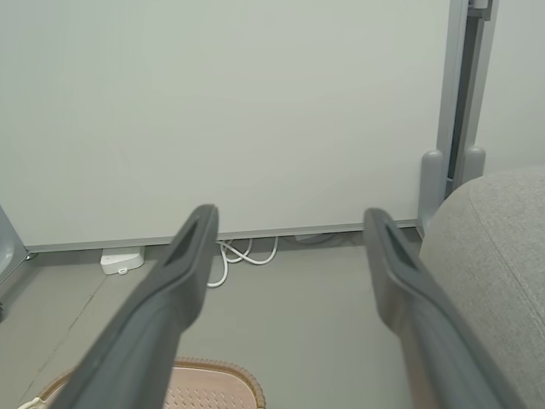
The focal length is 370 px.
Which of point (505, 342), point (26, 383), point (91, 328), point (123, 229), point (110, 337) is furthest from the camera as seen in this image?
point (123, 229)

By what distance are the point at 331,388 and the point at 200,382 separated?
22.3cm

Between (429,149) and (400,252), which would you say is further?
(429,149)

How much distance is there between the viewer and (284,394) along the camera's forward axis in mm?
593

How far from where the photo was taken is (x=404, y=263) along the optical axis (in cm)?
8.3

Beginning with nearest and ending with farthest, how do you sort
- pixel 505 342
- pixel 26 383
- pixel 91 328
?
pixel 505 342, pixel 26 383, pixel 91 328

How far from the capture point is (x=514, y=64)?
607mm

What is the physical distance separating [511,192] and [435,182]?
37.7 centimetres

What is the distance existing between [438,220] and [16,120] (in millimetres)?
781

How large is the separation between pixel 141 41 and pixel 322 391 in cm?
65.3

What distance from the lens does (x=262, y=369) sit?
637mm

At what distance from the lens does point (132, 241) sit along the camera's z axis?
0.88 m

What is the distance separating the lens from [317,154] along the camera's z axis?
0.72m

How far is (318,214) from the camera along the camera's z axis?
0.81 metres

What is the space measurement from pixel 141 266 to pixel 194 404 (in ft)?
1.53

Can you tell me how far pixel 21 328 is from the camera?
79.2 centimetres

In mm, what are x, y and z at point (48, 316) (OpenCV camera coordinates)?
(-479, 240, 810)

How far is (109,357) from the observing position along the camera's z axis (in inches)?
2.58

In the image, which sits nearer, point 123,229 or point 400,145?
point 400,145

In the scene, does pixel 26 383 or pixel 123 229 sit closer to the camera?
pixel 26 383

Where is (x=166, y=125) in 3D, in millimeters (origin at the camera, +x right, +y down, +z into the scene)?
(-201, -152, 715)

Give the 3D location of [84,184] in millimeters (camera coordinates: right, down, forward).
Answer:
(-398, -44, 803)

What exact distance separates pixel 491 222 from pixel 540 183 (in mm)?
80
